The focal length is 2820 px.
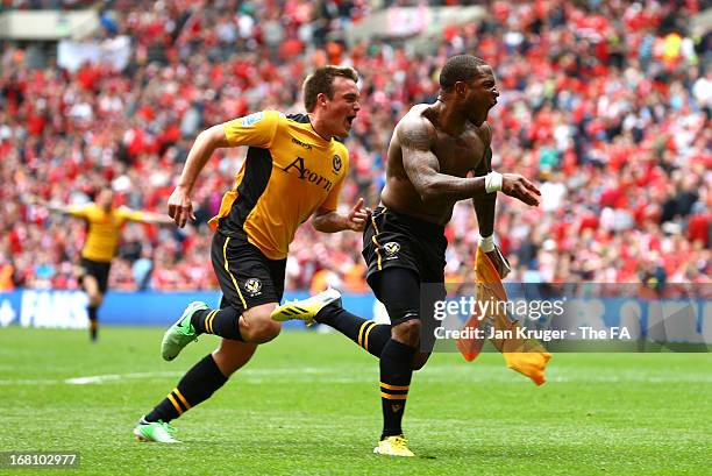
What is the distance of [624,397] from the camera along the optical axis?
26.8 meters

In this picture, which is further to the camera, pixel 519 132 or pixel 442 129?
pixel 519 132

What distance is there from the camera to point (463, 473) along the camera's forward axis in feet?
51.2

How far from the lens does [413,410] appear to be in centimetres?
2414

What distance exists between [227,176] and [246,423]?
133 feet

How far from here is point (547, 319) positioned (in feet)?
74.1

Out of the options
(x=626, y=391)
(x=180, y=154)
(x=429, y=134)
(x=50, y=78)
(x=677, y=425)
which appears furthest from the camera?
(x=50, y=78)

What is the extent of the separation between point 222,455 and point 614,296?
73.3ft

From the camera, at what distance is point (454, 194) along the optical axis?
1664cm

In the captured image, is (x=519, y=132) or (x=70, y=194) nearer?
(x=519, y=132)

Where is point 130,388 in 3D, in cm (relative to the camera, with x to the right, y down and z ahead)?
(-224, 150, 2809)

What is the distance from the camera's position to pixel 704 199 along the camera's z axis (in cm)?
4759

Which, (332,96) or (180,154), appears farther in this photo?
(180,154)

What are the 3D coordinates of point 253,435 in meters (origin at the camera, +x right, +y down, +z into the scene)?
(-0.72, 1.39, 19.78)

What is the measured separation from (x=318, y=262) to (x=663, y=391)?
2956 cm

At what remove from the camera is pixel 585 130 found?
53.8m

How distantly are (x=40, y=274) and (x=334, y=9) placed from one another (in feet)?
43.9

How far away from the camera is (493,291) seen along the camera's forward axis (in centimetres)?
1933

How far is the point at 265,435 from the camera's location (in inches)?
779

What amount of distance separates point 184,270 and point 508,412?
3655 cm

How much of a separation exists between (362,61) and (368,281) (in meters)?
48.4

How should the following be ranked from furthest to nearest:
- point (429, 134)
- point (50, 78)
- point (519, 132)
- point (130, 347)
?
point (50, 78) → point (519, 132) → point (130, 347) → point (429, 134)

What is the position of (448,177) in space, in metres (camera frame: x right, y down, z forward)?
(0.55, -0.36, 16.77)
